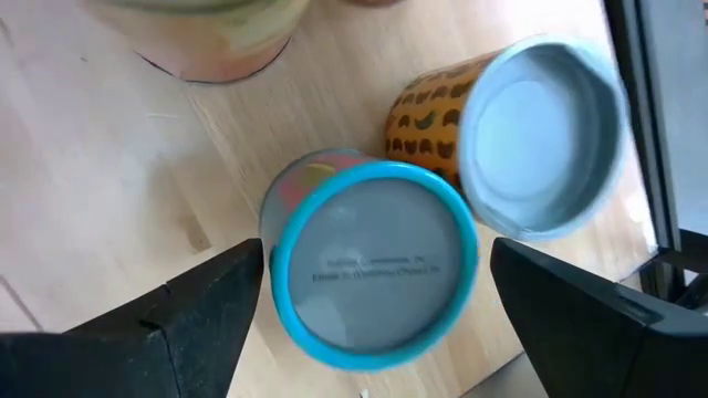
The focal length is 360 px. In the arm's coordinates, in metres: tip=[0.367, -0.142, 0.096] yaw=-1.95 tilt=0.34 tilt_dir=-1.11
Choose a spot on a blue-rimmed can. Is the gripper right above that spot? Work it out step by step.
Blue-rimmed can: pixel (371, 260)
Spot straight below the gripper: (384, 261)
Error right in the picture ≈ -0.005 m
Error up in the picture ≈ 0.001 m
Picture right, in the arm's axes = (cos(yaw), sin(yaw)) = (cos(-1.95), sin(-1.95)) = (-0.370, -0.929)
Picture up, in the arm's axes = (-sin(yaw), cos(yaw)) = (0.929, -0.370)
Move = error right * picture right + error up * picture up = -0.005 * (-0.370, -0.929) + 0.001 * (0.929, -0.370) = (0.003, 0.004) m
Goal = tip + move = (0.367, -0.142) + (0.003, 0.004) = (0.370, -0.138) m
Distance to move = sqrt(0.003^2 + 0.004^2) = 0.005 m
Lined up (within 0.02 m)? 0.005 < 0.02, so yes
